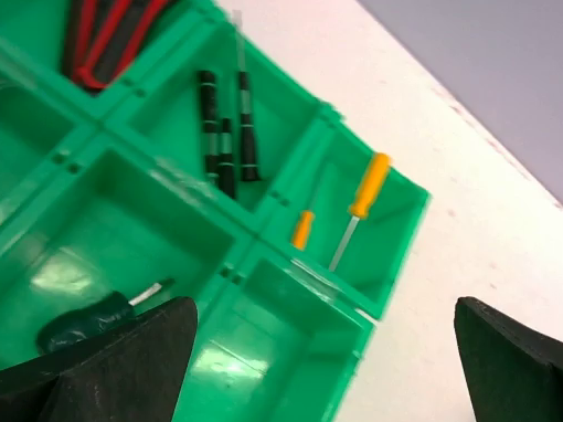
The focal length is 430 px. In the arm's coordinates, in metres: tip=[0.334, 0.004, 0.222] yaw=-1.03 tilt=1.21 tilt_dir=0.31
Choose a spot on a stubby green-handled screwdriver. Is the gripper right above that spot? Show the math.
Stubby green-handled screwdriver: at (84, 324)
Going straight down, the gripper lands at: (209, 336)
Gap right in the picture ≈ -0.071 m
Gap up in the picture ≈ 0.009 m
Picture right, in the arm's axes = (cos(yaw), sin(yaw)) = (cos(-1.03), sin(-1.03)) = (0.515, -0.857)
Picture up, in the arm's axes = (-sin(yaw), cos(yaw)) = (0.857, 0.515)
Move = gap right × picture right + gap up × picture up = -0.071 × (0.515, -0.857) + 0.009 × (0.857, 0.515) = (-0.029, 0.065) m
Target = tip + move = (0.334, 0.004) + (-0.029, 0.065) = (0.305, 0.069) m
Distance to move = √((-0.029)² + 0.065²) = 0.071 m
Lined up (within 0.02 m)? 0.071 ≥ 0.02, so no
